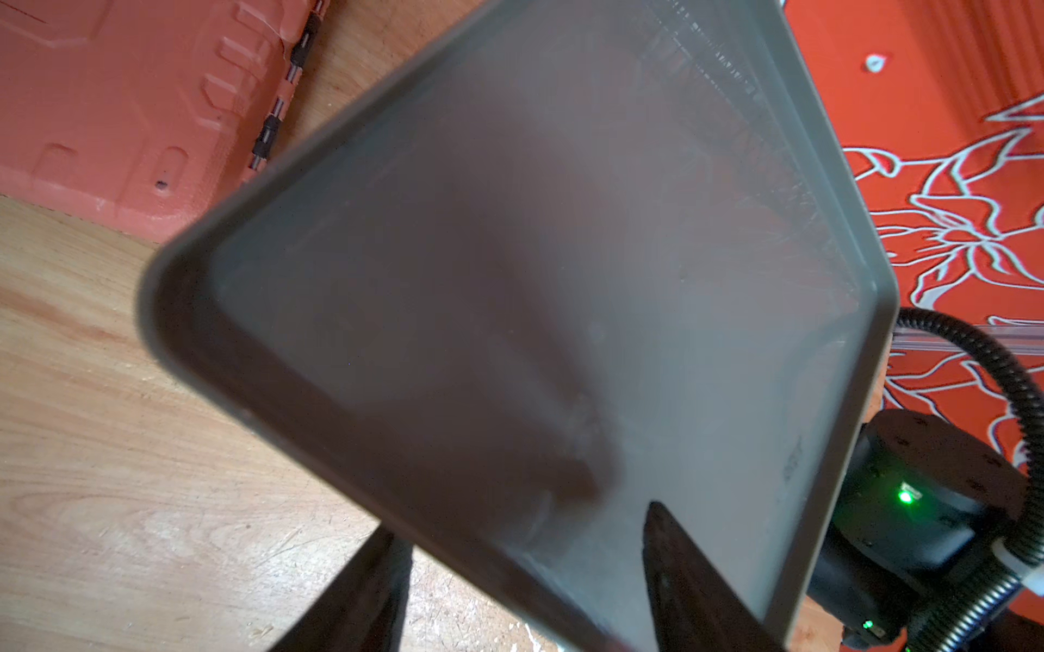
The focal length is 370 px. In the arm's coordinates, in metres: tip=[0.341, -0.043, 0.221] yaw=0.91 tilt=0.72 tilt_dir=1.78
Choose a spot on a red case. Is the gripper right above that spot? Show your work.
Red case: at (143, 89)
Spot straight below the gripper: (526, 522)
Error right in the picture: about -0.124 m
Error up in the picture: about 0.153 m
Picture right, in the arm's axes = (cos(yaw), sin(yaw)) = (cos(0.91), sin(0.91)) = (0.614, 0.790)
Picture up, in the arm's axes = (-sin(yaw), cos(yaw)) = (-0.790, 0.614)
Move = error right * picture right + error up * picture up = -0.124 * (0.614, 0.790) + 0.153 * (-0.790, 0.614) = (-0.197, -0.004) m
Target = tip + move = (0.341, -0.043) + (-0.197, -0.004) = (0.144, -0.047) m
Distance to move = sqrt((-0.197)^2 + (-0.004)^2) = 0.197 m
Lined up (within 0.02 m)? 0.197 >= 0.02, so no
